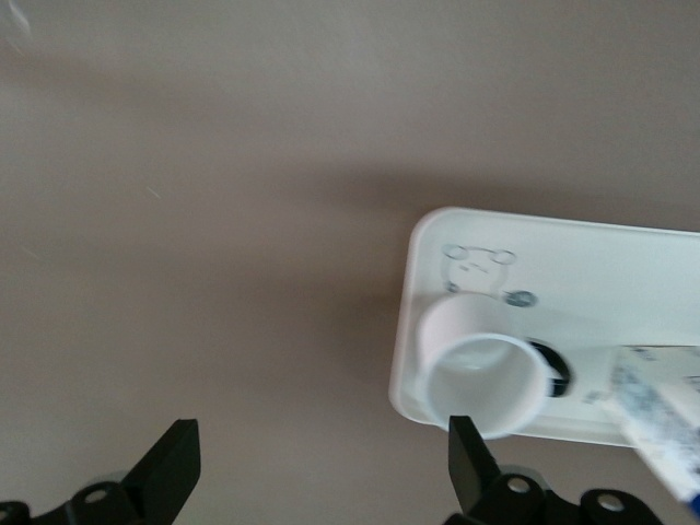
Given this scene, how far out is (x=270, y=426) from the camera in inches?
17.70

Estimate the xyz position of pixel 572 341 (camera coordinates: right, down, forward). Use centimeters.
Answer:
(20.2, 6.9, 38.8)

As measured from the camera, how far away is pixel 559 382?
1.308 ft

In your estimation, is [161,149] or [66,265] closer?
[161,149]

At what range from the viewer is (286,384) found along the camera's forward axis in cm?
43.0

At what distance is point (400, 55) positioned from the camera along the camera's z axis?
32.2cm

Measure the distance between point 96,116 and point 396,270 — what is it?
28.8 centimetres

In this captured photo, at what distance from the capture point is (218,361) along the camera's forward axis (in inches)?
16.82

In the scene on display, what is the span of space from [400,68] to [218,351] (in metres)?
0.309

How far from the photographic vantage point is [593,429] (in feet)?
1.370

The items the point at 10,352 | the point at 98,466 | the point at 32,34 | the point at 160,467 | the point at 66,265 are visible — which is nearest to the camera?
the point at 160,467

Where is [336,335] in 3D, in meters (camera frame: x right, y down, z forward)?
(-0.016, 0.065, 0.407)

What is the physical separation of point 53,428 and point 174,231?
0.294 m

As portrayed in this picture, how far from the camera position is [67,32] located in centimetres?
33.5

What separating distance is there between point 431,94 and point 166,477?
30.7 centimetres

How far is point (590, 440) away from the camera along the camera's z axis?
42.0 cm

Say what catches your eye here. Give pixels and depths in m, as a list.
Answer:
- tray (613, 264): 0.360 m

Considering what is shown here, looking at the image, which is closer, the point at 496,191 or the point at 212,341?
the point at 496,191
